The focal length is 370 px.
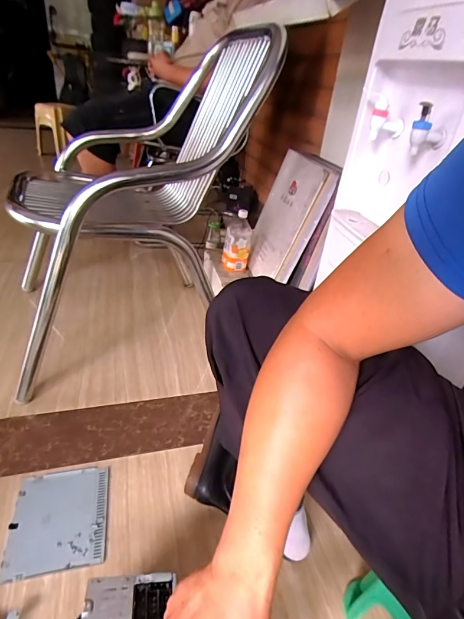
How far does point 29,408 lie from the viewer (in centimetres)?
87.3

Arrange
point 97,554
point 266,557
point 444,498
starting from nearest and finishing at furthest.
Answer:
1. point 266,557
2. point 444,498
3. point 97,554

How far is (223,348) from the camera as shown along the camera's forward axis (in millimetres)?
436

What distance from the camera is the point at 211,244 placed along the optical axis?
1589mm

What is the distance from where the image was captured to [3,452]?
77.1 cm

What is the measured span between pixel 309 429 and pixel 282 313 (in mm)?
145

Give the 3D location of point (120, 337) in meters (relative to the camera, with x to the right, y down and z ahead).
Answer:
(-0.332, 0.083, 1.106)

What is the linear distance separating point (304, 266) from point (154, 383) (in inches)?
22.63

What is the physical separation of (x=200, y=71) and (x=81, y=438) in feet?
3.393

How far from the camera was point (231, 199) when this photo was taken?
228.0cm

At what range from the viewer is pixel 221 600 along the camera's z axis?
0.303m

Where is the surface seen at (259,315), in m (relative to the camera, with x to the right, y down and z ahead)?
(0.032, 0.007, 0.434)

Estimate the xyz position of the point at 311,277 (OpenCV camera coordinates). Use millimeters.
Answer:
(247, -98, 1150)

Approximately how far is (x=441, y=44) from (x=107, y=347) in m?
0.985

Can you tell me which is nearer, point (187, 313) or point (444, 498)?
point (444, 498)

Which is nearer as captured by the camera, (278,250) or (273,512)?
(273,512)

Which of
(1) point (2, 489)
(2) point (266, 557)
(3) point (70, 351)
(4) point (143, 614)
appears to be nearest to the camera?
(2) point (266, 557)

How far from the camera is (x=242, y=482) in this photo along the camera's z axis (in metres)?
0.340

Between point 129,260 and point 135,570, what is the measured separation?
126.7 centimetres

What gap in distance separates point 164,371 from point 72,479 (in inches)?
14.05

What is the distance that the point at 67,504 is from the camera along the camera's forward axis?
69.2 centimetres

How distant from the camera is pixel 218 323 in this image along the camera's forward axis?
43.3 centimetres

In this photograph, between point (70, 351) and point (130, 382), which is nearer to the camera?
point (130, 382)
